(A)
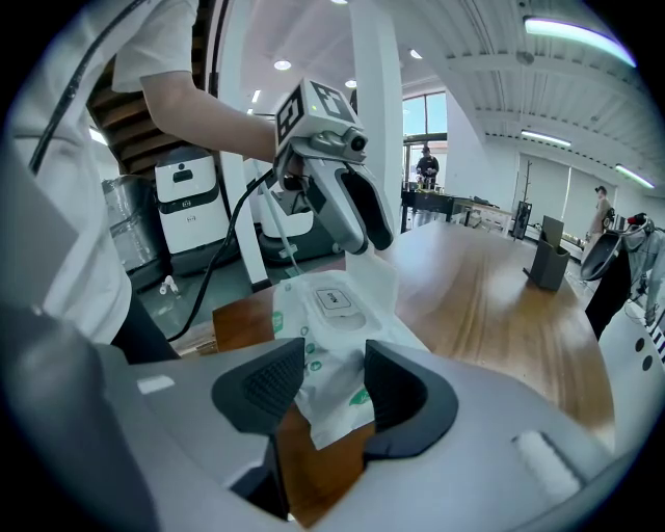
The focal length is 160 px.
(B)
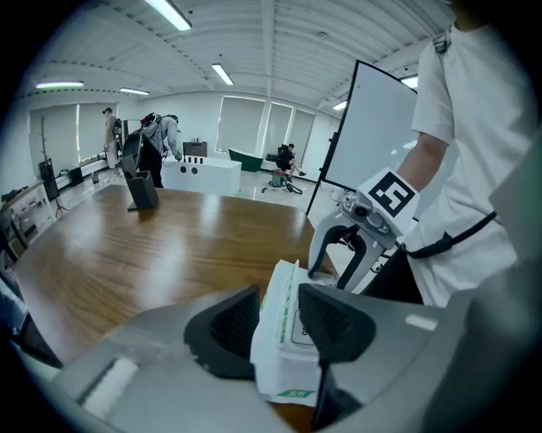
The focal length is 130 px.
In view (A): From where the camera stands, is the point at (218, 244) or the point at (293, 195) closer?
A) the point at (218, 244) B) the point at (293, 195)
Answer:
B
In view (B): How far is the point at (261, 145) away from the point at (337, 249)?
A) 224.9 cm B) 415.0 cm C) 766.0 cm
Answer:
B
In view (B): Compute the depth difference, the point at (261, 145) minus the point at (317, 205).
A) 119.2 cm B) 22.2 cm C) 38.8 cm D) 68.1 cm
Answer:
A
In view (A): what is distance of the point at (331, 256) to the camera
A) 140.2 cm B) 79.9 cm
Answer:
A
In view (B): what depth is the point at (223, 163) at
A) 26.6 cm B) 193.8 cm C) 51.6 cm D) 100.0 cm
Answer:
B
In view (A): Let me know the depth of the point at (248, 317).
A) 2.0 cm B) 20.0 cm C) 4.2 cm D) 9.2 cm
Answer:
B
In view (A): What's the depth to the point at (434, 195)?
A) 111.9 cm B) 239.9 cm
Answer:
A
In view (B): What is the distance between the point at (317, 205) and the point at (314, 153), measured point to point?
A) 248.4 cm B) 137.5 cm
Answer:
A
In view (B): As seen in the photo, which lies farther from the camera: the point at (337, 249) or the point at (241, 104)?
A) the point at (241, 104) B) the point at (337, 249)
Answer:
A
